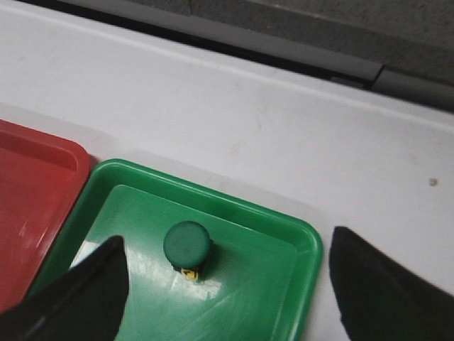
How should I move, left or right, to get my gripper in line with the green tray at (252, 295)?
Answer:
Right
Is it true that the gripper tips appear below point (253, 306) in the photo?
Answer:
No
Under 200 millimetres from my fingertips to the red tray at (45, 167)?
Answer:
No
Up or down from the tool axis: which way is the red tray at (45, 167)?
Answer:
Down
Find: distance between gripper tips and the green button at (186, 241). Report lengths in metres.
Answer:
Around 0.174 metres
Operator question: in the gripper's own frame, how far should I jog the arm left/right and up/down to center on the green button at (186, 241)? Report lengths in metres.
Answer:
0.035 metres left, then 0.089 metres down
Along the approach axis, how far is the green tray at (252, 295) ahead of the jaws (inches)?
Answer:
Around 6.9 inches
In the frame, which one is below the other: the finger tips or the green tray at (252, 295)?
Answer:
The green tray at (252, 295)
